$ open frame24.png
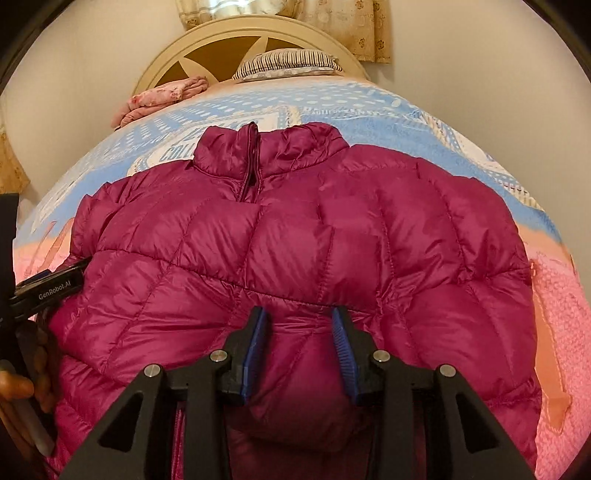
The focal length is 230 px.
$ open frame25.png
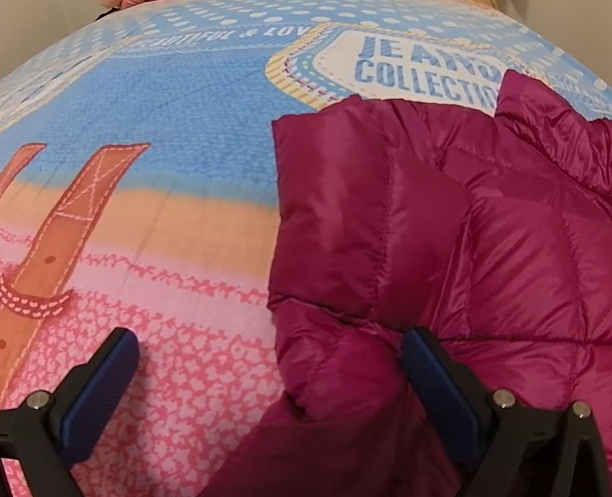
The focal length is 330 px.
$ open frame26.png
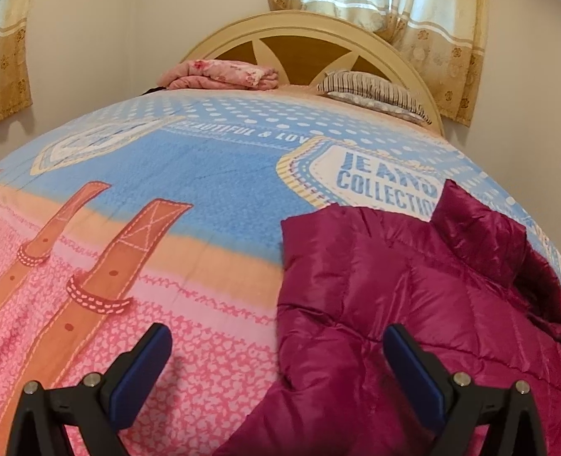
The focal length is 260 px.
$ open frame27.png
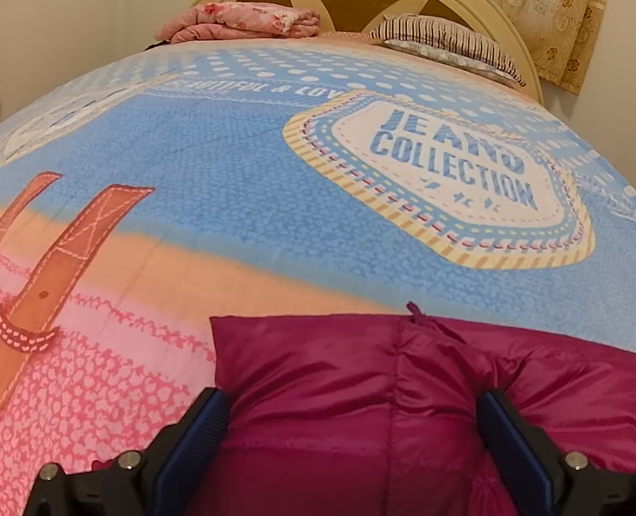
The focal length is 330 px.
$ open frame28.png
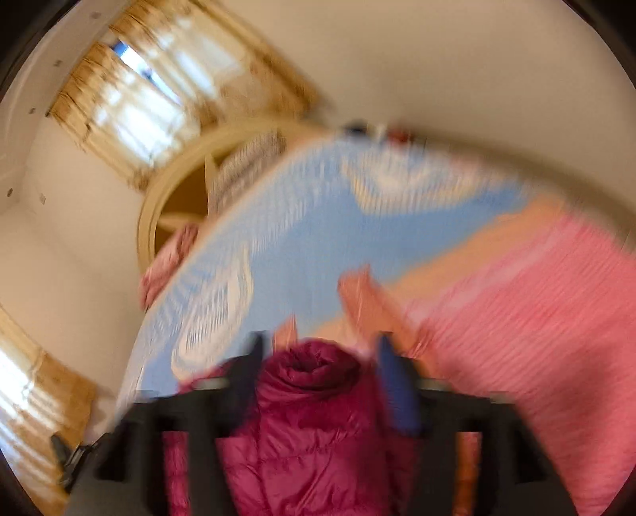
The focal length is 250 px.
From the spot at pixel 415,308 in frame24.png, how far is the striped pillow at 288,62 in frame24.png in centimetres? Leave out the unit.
136.9
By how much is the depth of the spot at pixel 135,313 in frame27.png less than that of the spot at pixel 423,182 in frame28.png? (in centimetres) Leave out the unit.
17.9
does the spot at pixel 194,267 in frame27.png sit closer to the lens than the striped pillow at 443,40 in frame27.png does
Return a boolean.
True
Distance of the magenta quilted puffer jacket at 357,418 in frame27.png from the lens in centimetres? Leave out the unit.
9.9
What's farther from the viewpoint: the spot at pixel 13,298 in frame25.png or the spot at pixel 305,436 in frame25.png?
spot at pixel 13,298 in frame25.png
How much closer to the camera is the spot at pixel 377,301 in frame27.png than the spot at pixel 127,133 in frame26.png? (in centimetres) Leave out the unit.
27.7
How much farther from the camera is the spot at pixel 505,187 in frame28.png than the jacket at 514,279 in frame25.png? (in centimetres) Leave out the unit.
10.3
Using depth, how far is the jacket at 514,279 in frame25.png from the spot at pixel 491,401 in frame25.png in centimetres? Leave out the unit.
5.8
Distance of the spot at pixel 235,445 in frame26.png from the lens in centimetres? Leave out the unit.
7.4
